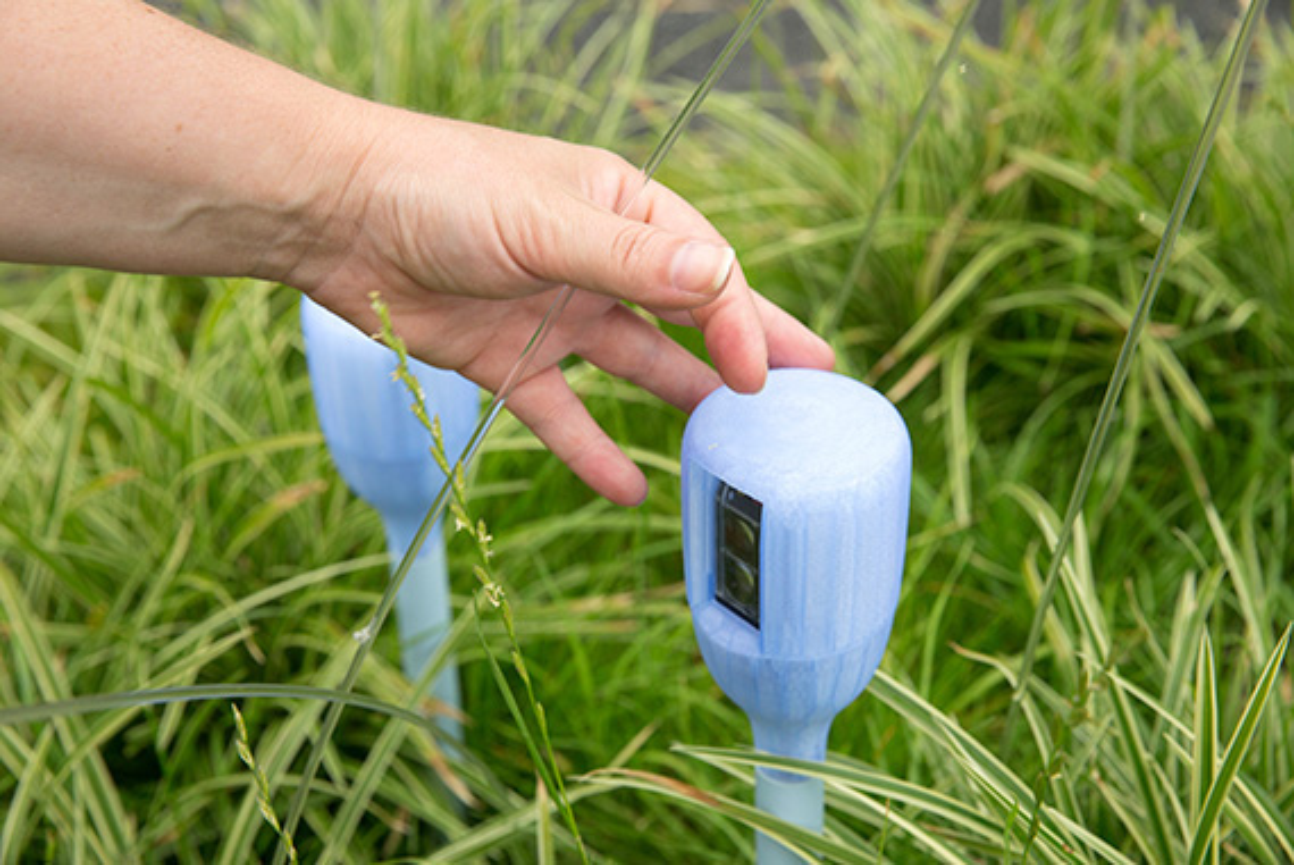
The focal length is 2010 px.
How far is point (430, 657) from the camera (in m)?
0.845
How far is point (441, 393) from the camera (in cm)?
75.7
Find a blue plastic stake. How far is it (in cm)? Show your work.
Pixel: (793, 561)
Endpoints: (784, 861), (802, 371)
Size in pixels = √((802 − 784)² + (861 − 371)²) = 490 px
Real size ≈ 15.2 cm
Depth = focal length × real size / size in pixels = 2010 × 15.2 / 490 = 62.4 cm
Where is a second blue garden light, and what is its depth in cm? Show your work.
Pixel: (393, 468)
Endpoints: (325, 309), (457, 736)
Size in pixels = √((457 − 325)² + (736 − 309)²) = 447 px
Real size ≈ 16.8 cm
Depth = focal length × real size / size in pixels = 2010 × 16.8 / 447 = 75.5 cm
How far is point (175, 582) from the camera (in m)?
0.910
